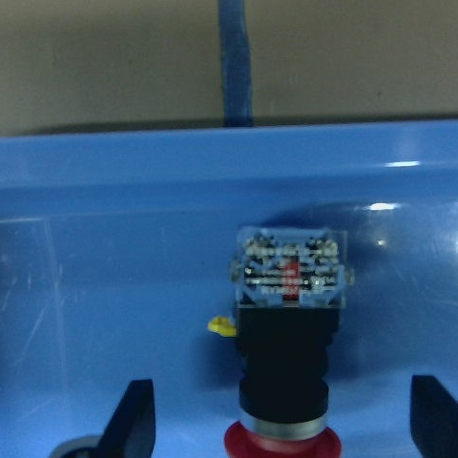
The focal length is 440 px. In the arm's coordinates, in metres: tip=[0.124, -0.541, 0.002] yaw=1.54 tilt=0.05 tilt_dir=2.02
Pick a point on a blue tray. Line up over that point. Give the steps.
Blue tray: pixel (86, 245)
Where the gripper would land: (279, 389)
Offset right in the image ≈ -0.068 m
Offset up in the image ≈ 0.054 m
Image right, in the arm's axes = (cos(yaw), sin(yaw)) = (cos(1.54), sin(1.54)) = (0.031, 1.000)
Image up, in the arm's axes = (-sin(yaw), cos(yaw)) = (-1.000, 0.031)
Move = offset right × image right + offset up × image up = -0.068 × (0.031, 1.000) + 0.054 × (-1.000, 0.031) = (-0.056, -0.066) m
Target = tip + move = (0.124, -0.541) + (-0.056, -0.066) = (0.068, -0.607) m
Length of the move = √((-0.056)² + (-0.066)²) = 0.087 m
Lined up before the move (within 0.02 m)? 0.087 ≥ 0.02, so no
